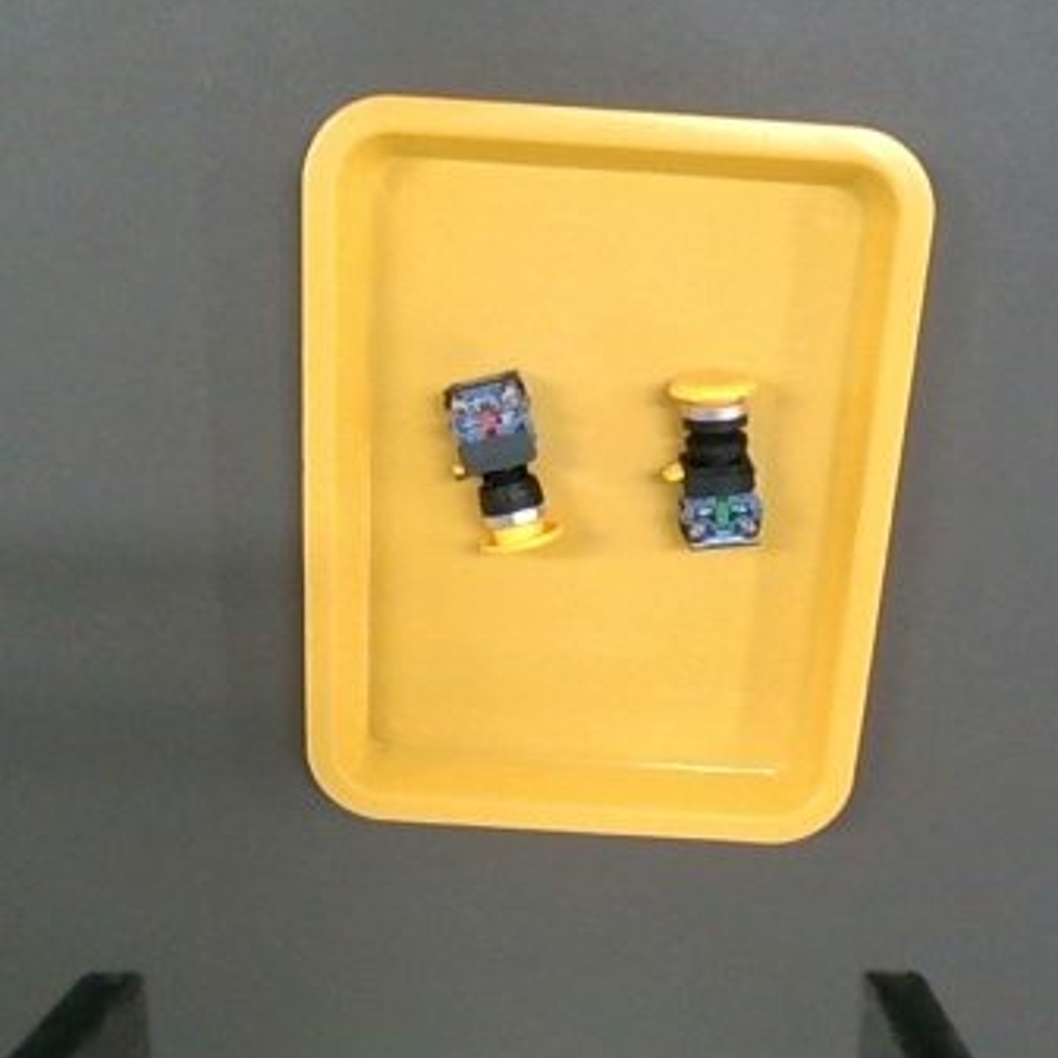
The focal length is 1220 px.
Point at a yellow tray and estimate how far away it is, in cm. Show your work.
Pixel: (610, 679)
Edge pixels: (574, 831), (624, 114)
Apparent size = sqrt((624 - 574)^2 + (831 - 114)^2) = 719 px
Actual size: about 33.2 cm
Distance from the camera = focal length * actual size / apparent size = 1220 * 33.2 / 719 = 56.3 cm
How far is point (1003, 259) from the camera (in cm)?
53.6
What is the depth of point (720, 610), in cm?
58.9
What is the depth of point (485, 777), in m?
0.609
